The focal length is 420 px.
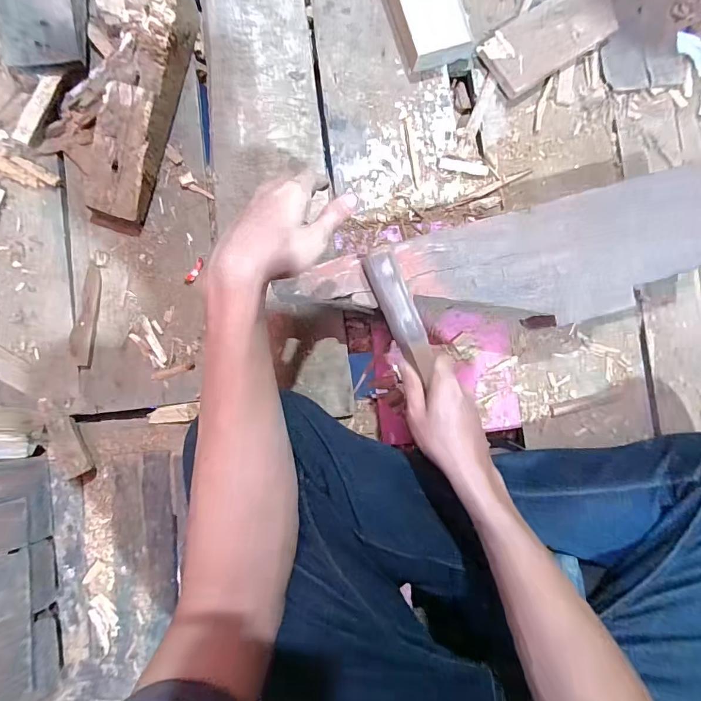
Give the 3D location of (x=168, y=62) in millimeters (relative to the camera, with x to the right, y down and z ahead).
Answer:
(-221, -351, 487)

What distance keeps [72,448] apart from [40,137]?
394 millimetres

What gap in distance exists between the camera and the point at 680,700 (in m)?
0.39

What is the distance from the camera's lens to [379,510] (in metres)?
0.40

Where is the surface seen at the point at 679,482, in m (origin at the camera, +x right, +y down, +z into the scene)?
(0.342, 0.136, 0.447)

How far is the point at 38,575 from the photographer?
0.50 metres

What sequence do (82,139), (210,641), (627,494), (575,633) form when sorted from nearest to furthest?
(210,641), (575,633), (627,494), (82,139)

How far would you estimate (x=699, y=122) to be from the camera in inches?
22.99

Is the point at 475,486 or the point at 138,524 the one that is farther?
the point at 138,524

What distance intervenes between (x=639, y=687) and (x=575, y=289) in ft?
1.18

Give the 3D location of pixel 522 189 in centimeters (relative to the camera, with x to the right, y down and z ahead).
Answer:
(23.5, -22.1, 56.4)

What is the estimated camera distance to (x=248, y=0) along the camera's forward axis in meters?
0.54

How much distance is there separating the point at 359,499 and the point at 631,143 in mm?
603

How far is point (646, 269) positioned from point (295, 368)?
1.428ft

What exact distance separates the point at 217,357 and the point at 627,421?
55.9cm

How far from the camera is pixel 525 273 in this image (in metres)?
0.48

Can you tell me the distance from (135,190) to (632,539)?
678 millimetres

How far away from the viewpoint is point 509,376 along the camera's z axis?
1.861 ft

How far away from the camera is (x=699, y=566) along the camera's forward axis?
1.367 ft

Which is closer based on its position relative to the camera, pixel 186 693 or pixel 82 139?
pixel 186 693

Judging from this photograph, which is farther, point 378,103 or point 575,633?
point 378,103

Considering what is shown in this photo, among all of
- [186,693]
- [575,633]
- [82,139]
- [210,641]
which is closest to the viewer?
[186,693]

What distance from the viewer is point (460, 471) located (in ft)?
1.27
